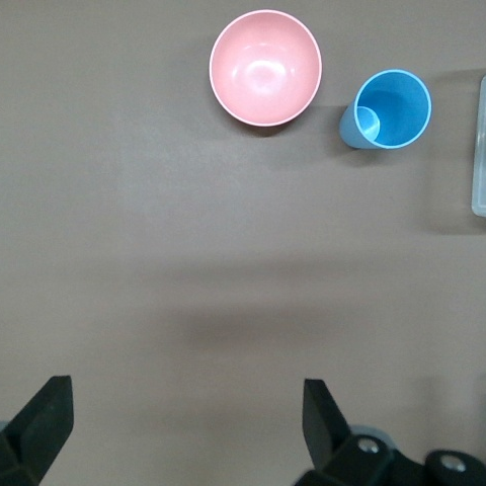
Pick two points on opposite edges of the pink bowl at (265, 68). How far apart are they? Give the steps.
True size ≈ 13.7 cm
Edges: (209, 68), (321, 68)
Apparent size = 321 - 209 = 112 px
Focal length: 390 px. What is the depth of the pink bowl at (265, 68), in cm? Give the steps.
Depth = focal length * true size / apparent size = 390 * 13.7 / 112 = 47.7 cm
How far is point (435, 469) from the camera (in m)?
0.09
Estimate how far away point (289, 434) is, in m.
0.58
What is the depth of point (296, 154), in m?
0.53
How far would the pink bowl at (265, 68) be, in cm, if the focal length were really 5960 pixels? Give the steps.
Depth = focal length * true size / apparent size = 5960 * 13.7 / 112 = 729.0 cm
